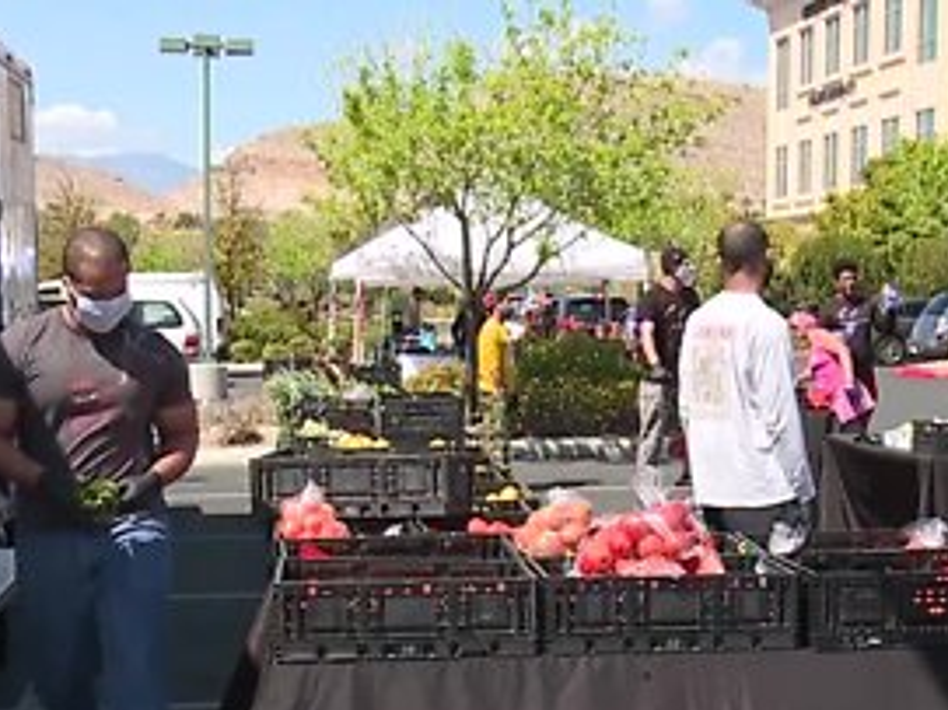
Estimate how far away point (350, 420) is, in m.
9.039
